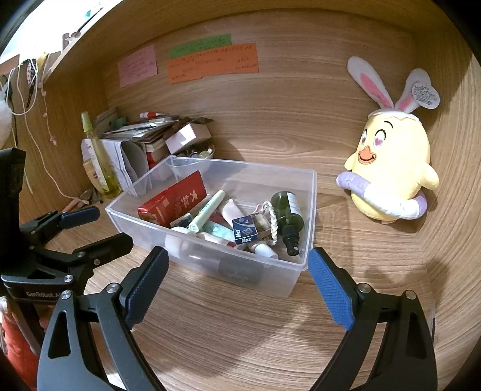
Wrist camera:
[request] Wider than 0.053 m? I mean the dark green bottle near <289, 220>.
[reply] no
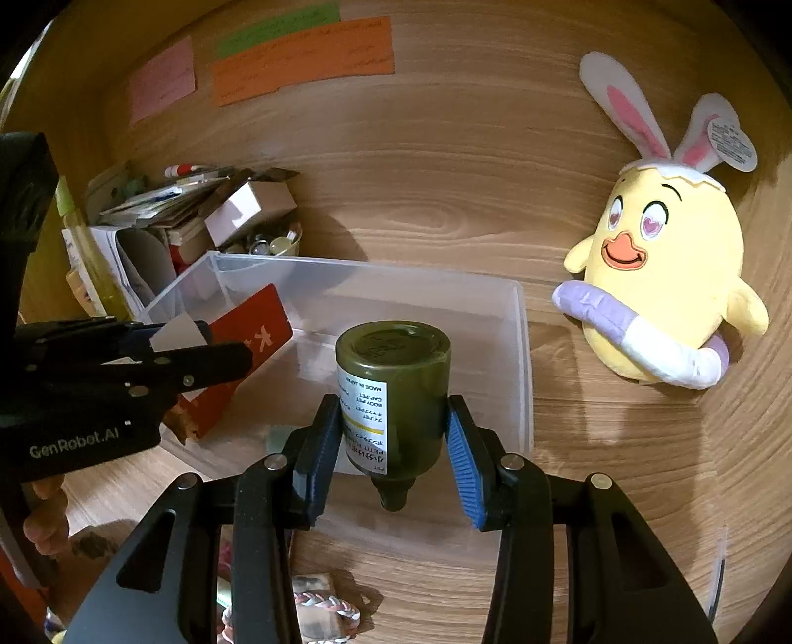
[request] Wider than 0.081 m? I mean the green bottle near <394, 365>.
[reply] no
